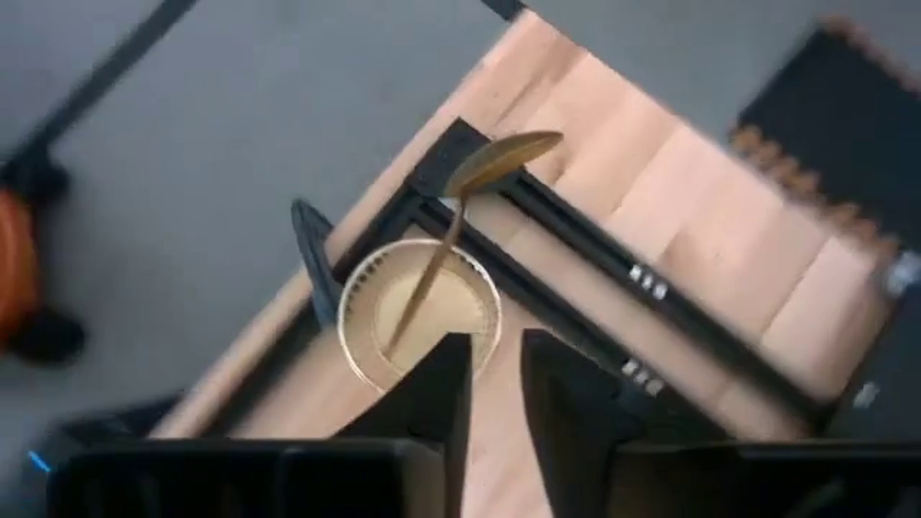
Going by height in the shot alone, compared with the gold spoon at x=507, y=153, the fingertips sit lower.
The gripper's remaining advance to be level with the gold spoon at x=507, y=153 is 8.5 cm.
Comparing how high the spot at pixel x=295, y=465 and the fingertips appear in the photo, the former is lower.
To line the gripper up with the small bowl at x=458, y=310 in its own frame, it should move 1.0 cm left and 9.4 cm down.
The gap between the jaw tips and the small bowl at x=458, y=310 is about 22.8 cm.
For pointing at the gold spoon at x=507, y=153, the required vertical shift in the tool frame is up.
